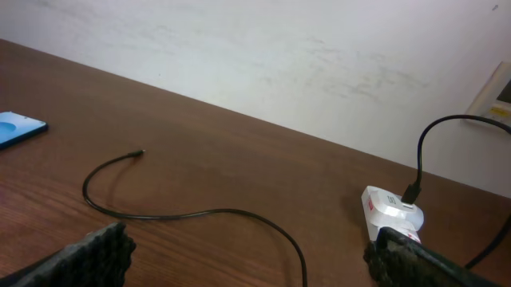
How far left or right of the fingertips is the phone at (20,127)?
Answer: Just about 34.4 cm to the left.
How far should I advance the hand so its fingertips are level with the phone at (20,127)?
Answer: Close to 27.8 cm.
